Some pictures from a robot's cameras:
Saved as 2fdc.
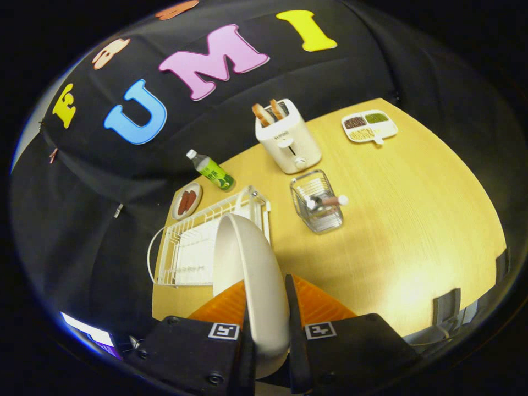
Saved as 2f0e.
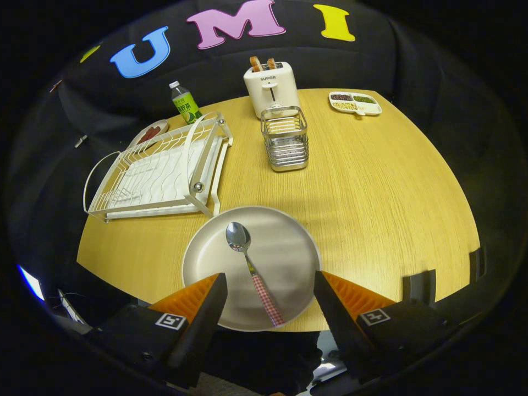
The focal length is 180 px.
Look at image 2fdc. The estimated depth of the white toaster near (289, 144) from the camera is 38.1 cm.
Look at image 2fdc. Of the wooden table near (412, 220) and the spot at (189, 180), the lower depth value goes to the wooden table near (412, 220).
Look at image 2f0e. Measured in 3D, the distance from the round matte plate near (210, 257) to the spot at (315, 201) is 19.1 cm.
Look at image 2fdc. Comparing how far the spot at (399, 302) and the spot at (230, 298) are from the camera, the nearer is the spot at (230, 298).
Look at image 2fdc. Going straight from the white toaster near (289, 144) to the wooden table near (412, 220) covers 31.2 cm.
